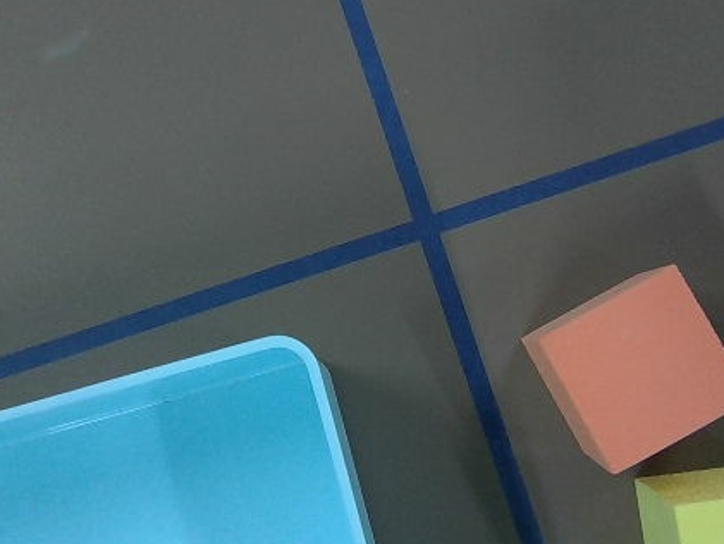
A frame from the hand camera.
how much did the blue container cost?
i can't tell its price from a photo.
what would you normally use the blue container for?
holding or storing things
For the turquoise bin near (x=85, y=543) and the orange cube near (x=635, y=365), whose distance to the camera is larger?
the turquoise bin
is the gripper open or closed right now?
can't tell, no gripper in view
